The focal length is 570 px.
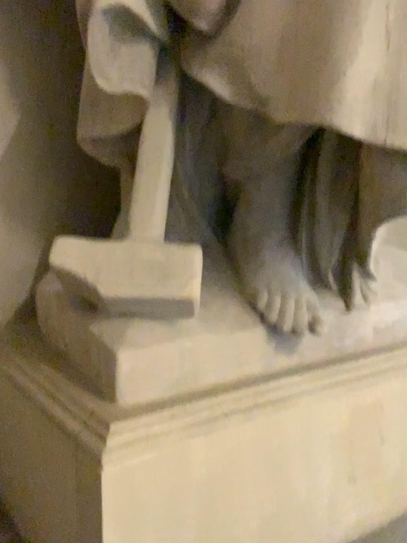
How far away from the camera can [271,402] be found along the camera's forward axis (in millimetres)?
1386

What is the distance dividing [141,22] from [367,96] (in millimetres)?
610

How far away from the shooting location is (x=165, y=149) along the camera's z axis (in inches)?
56.2

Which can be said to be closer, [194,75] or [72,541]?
[72,541]

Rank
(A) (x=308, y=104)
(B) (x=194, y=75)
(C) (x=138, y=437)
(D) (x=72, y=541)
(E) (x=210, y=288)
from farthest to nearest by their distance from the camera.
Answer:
(E) (x=210, y=288) > (B) (x=194, y=75) > (D) (x=72, y=541) > (C) (x=138, y=437) > (A) (x=308, y=104)

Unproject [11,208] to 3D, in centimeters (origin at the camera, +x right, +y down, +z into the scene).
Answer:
(-66, -22, 196)

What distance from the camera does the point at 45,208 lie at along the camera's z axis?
2.07m

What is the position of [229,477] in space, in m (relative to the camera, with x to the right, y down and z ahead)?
(0.06, 0.47, 1.33)

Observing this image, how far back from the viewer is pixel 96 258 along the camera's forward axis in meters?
1.27

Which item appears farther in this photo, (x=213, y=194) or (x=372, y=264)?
(x=372, y=264)

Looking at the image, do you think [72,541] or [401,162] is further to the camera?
[72,541]

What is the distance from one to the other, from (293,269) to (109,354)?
1.79 ft

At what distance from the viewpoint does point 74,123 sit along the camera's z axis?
211 cm

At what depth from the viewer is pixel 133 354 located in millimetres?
1249

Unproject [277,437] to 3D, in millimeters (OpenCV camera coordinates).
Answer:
(178, 402, 1401)

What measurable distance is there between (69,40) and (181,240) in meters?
1.01

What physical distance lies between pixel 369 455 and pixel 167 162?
0.98m

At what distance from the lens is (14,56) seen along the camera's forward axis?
1.91m

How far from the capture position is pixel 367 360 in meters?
1.62

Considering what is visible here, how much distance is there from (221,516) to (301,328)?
1.57 feet

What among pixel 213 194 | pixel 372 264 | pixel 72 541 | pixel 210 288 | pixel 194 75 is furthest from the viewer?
pixel 372 264

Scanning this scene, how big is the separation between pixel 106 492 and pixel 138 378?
0.24m

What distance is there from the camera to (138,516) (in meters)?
1.19
